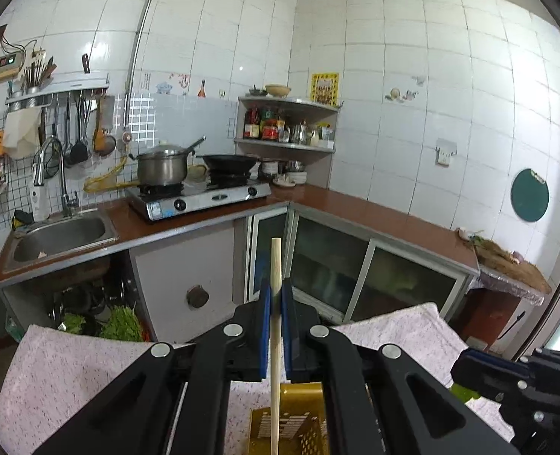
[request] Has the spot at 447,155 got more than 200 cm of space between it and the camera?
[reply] No.
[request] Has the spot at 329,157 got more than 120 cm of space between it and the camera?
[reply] Yes.
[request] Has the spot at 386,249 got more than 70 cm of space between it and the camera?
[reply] Yes.
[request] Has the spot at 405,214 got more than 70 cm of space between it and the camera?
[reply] Yes.
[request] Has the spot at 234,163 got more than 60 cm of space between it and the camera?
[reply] Yes.
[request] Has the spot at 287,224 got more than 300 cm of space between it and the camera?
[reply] No.
